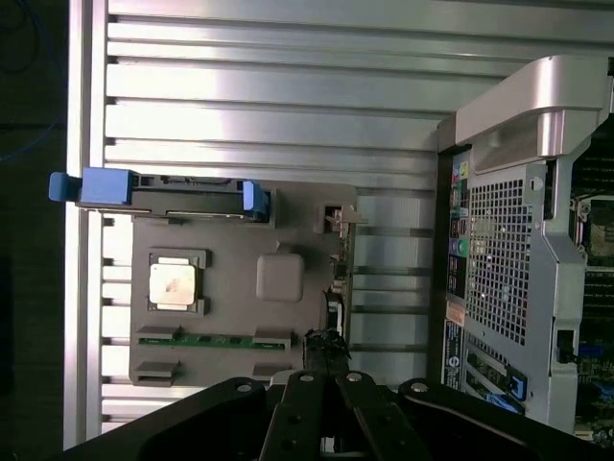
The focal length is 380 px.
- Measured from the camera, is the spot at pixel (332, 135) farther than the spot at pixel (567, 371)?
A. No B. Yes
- B.
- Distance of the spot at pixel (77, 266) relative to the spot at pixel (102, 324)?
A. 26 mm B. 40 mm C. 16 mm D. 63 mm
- D.
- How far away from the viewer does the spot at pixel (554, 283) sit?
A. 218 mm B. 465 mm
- A.
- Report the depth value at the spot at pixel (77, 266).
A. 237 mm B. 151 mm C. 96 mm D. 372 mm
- D.
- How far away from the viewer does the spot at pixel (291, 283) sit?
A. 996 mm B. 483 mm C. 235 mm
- C.
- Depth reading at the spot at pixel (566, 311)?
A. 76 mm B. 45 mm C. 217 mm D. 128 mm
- C.
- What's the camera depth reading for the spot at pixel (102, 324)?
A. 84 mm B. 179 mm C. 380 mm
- C.
